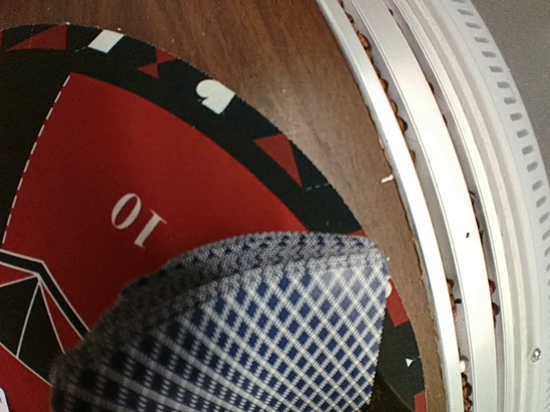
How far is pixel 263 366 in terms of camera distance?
5.1cm

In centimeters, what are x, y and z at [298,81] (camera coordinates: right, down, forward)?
(0.6, -5.4, 10.9)

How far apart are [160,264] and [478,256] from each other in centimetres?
14.3

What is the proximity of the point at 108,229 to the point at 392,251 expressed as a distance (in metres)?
0.11

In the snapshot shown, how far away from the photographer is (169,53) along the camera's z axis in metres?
0.10

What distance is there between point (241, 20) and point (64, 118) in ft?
0.28

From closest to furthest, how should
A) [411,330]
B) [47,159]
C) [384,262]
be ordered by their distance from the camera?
[384,262] → [47,159] → [411,330]

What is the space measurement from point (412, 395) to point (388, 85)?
14.7cm

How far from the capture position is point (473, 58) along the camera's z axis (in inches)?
5.13

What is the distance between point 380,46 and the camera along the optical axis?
11.8cm

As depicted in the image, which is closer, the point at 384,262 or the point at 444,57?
the point at 384,262

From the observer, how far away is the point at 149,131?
94 mm

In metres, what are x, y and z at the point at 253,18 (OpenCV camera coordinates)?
(-0.013, -0.087, 0.108)

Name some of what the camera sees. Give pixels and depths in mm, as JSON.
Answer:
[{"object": "white rail", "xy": [447, 172], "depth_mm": 120}]

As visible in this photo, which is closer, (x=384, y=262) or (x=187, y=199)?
(x=384, y=262)

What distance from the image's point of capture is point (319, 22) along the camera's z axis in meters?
0.11

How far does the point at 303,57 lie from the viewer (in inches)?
4.36

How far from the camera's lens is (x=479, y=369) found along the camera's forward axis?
0.393ft
